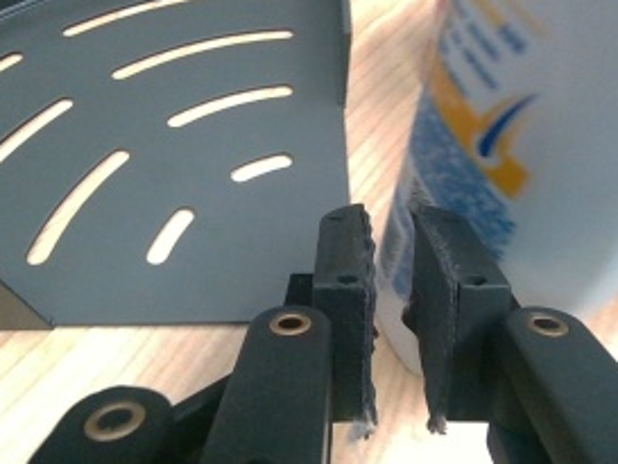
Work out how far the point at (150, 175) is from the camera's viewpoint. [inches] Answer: Approximately 7.8 in
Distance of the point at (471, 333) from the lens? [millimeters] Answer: Approximately 73 mm
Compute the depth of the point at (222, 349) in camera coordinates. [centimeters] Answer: Approximately 16.2 cm
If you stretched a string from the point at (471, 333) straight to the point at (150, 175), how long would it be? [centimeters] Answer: Approximately 15.6 cm
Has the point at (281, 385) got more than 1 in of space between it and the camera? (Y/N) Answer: Y
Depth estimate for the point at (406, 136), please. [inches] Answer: Approximately 8.4 in
